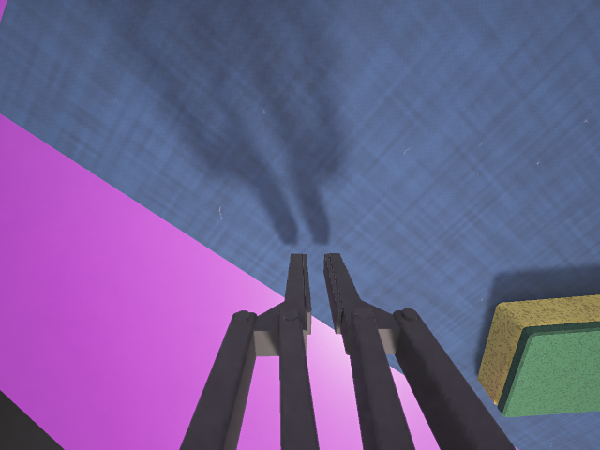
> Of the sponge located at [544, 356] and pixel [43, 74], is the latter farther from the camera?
no
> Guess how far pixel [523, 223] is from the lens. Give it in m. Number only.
0.131
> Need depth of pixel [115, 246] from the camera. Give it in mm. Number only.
133
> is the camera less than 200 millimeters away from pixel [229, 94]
yes
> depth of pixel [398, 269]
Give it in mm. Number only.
141
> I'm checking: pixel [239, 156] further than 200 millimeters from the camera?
no
